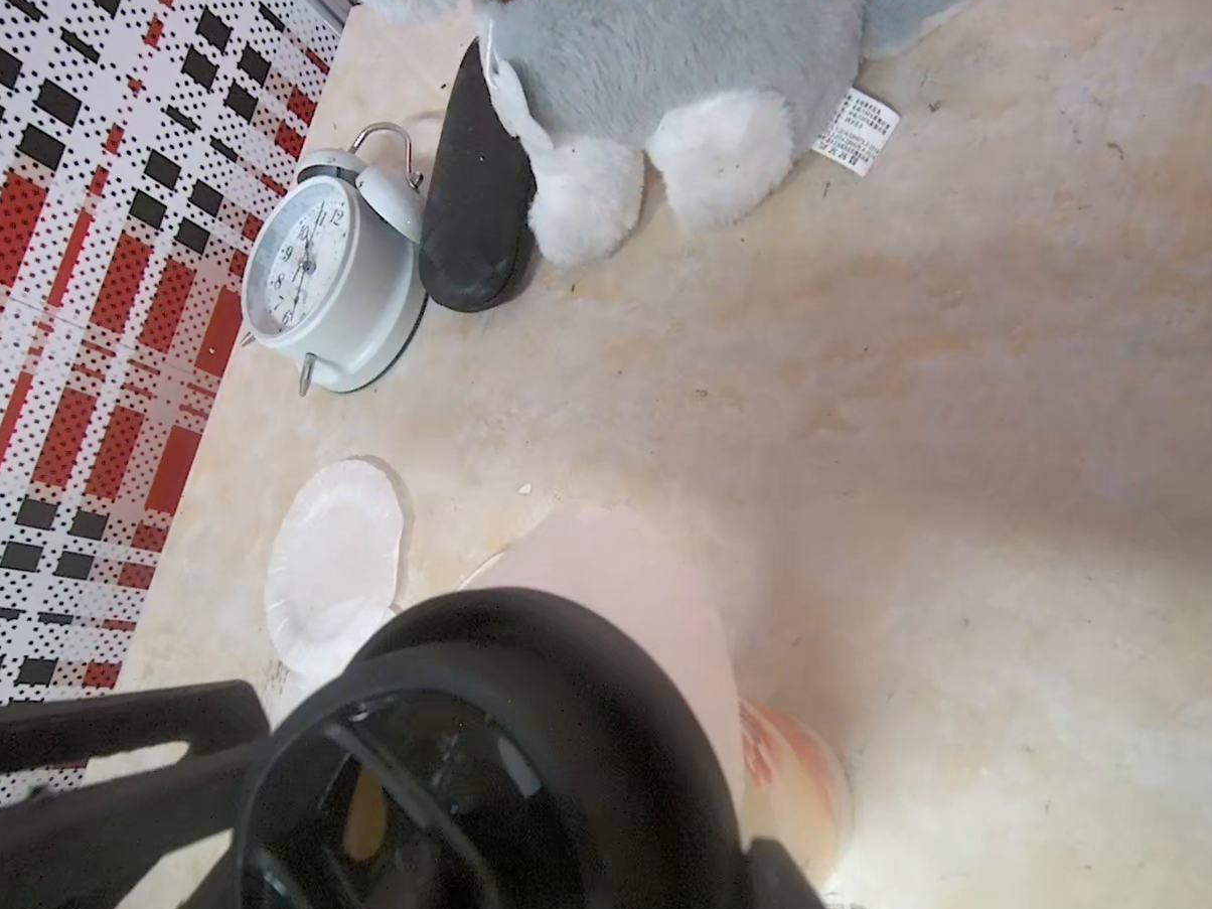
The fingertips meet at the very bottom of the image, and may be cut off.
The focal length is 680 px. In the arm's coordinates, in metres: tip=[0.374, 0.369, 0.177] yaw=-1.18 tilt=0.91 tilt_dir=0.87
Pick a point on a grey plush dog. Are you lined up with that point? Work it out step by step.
Grey plush dog: at (684, 43)
Spot straight below the gripper: (590, 904)
Offset right in the image ≈ -0.013 m (measured in the arm's xy plane; from this camera angle, the point appears right of the landing spot)
Offset up in the image ≈ 0.249 m
Image right, in the arm's axes = (cos(yaw), sin(yaw)) = (cos(-1.18), sin(-1.18)) = (0.381, -0.925)
Image up, in the arm's axes = (-sin(yaw), cos(yaw)) = (0.925, 0.381)
Move = offset right × image right + offset up × image up = -0.013 × (0.381, -0.925) + 0.249 × (0.925, 0.381) = (0.225, 0.107) m
Goal = tip + move = (0.374, 0.369) + (0.225, 0.107) = (0.599, 0.476) m
Distance to move = √(0.225² + 0.107²) = 0.249 m
Lined up (within 0.02 m)? 0.249 ≥ 0.02, so no
